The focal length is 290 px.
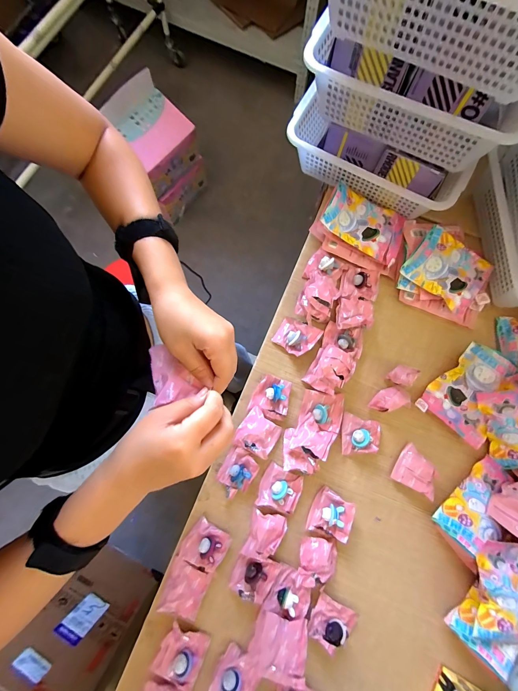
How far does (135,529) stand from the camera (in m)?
1.186

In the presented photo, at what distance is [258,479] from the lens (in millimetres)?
524

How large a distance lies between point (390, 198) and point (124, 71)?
1541mm

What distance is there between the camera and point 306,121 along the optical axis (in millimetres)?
577

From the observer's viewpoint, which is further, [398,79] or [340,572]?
[340,572]

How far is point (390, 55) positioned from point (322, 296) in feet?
1.143

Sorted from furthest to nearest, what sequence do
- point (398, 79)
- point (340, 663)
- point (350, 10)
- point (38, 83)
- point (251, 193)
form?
point (251, 193) → point (340, 663) → point (398, 79) → point (350, 10) → point (38, 83)

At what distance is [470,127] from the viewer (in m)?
0.410

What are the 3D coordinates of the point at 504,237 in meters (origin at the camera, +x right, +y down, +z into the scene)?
(0.468, -0.206, 0.544)

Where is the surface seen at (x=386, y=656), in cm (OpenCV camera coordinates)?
(21.8, 53.3, 49.0)

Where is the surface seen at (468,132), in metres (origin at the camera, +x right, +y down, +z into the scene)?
(0.306, -0.311, 0.418)

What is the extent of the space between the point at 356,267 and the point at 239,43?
1.677 metres

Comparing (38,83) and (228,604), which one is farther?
(228,604)

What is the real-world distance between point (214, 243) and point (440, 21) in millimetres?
1168

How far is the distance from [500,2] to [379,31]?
137mm

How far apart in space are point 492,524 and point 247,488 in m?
0.417

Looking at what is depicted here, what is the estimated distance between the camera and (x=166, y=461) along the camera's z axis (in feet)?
0.753

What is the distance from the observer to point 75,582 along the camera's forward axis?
3.080 ft

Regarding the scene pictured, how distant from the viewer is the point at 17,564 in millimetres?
247

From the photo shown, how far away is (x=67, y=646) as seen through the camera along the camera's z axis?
2.439 feet

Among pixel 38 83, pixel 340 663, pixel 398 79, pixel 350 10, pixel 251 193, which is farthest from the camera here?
pixel 251 193

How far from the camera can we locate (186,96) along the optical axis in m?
1.510

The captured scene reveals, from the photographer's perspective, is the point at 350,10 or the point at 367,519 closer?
the point at 350,10
